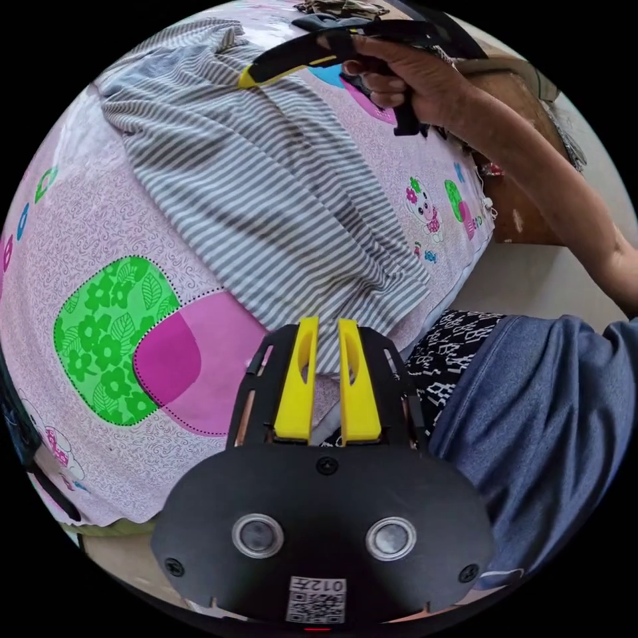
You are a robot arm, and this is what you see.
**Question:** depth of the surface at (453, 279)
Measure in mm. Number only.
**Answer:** 373

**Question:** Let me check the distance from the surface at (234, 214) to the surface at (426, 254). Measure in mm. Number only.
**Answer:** 322

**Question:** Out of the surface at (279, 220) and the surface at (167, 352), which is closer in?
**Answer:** surface at (167, 352)

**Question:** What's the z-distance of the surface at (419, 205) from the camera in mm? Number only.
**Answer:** 280

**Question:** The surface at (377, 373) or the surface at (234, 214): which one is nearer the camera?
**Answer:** surface at (377, 373)

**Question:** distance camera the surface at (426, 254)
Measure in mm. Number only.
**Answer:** 306

